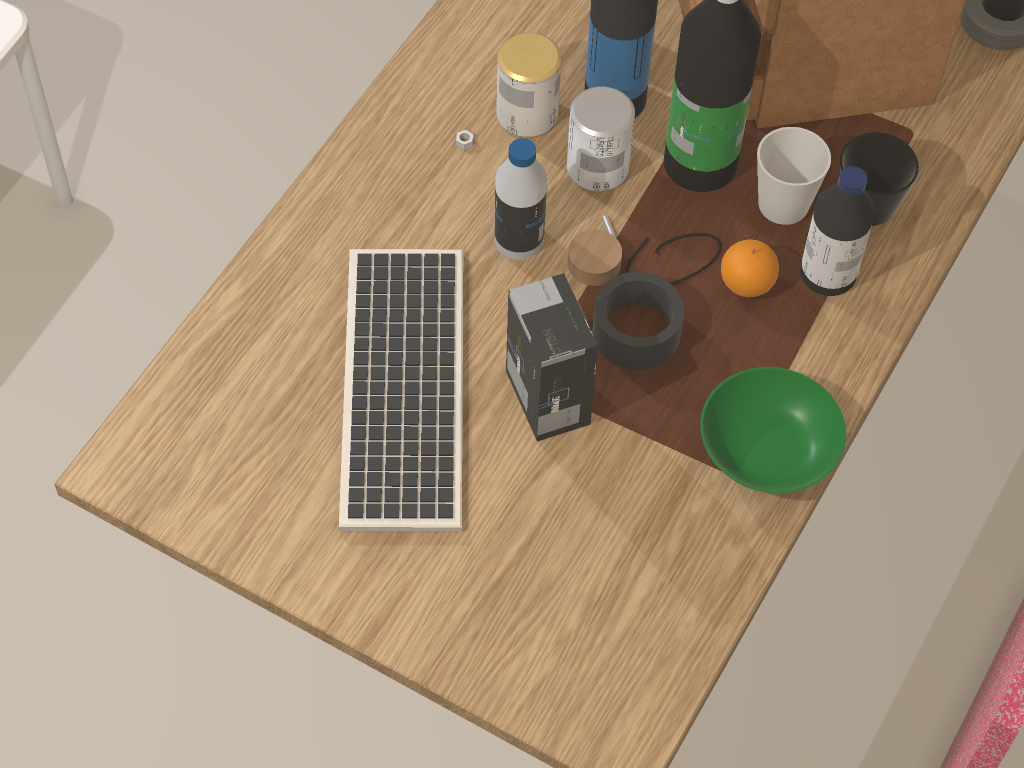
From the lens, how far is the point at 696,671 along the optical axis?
2138 mm

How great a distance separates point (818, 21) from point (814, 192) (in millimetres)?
192

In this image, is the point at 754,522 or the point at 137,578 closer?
the point at 754,522

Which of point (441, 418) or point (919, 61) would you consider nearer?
point (441, 418)

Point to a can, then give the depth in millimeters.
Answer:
[600, 138], 2364 millimeters

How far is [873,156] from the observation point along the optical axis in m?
2.431

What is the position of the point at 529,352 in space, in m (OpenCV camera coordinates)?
(0.018, -0.033, 2.175)

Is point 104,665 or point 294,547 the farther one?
point 104,665

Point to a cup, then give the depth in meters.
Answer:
(882, 169), 2.441 meters

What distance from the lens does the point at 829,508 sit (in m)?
3.284

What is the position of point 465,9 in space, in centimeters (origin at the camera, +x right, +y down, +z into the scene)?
(-5.8, -46.6, 259.6)

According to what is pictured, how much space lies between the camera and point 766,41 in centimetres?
238.5

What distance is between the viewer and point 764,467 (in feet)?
7.410

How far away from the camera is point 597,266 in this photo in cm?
236.6

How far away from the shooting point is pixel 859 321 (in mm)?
2365

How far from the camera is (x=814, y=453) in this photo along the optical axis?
7.423 ft

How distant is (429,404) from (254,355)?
0.210 metres

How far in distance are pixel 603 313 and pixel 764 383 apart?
0.193 metres

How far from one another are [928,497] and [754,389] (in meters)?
1.096
